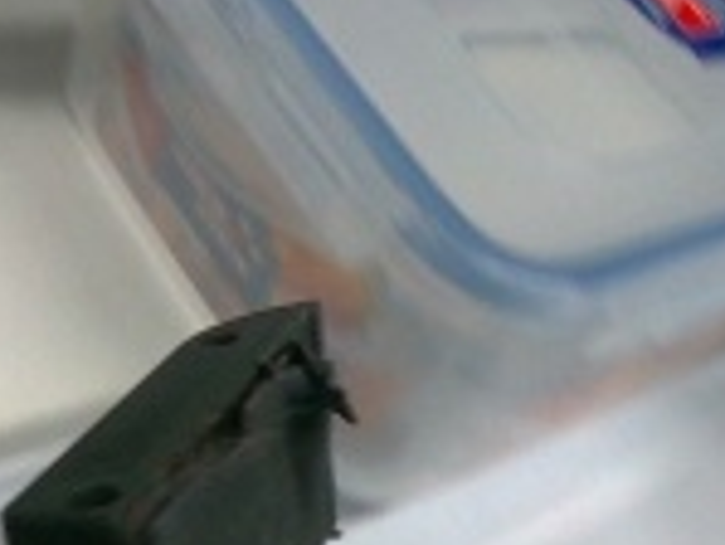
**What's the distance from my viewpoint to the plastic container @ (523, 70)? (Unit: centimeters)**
17.3

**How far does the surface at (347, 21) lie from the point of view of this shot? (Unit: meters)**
0.164

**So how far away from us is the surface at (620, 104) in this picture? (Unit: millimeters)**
176

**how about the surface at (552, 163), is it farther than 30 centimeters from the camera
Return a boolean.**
false

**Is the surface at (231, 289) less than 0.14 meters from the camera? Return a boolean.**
false

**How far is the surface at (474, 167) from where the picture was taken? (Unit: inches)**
6.0

